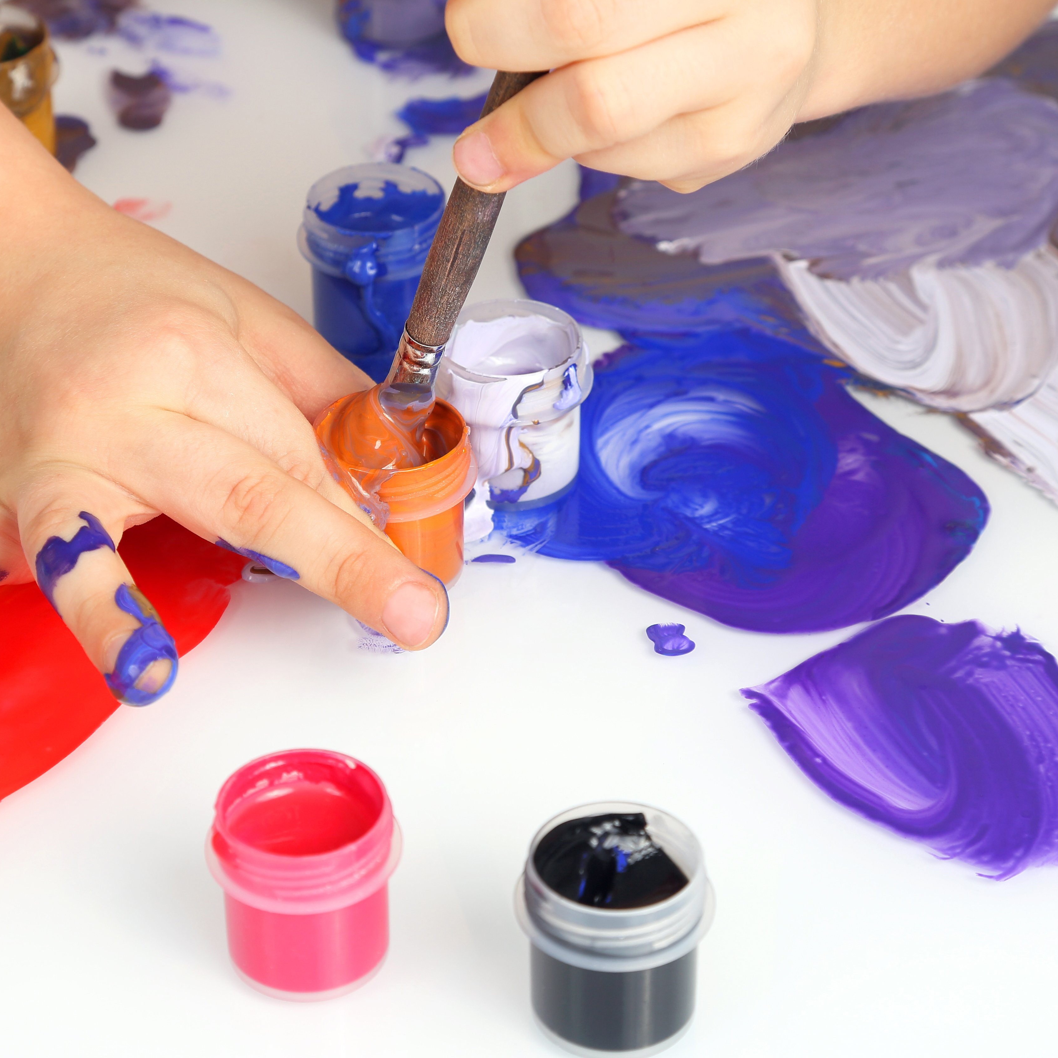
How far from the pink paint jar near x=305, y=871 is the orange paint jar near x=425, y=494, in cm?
9

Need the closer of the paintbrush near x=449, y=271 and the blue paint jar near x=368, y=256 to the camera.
paintbrush

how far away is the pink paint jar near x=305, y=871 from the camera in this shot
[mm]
330

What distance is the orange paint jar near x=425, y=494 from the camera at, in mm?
394

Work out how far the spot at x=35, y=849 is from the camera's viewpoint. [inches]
14

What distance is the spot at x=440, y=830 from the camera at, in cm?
36

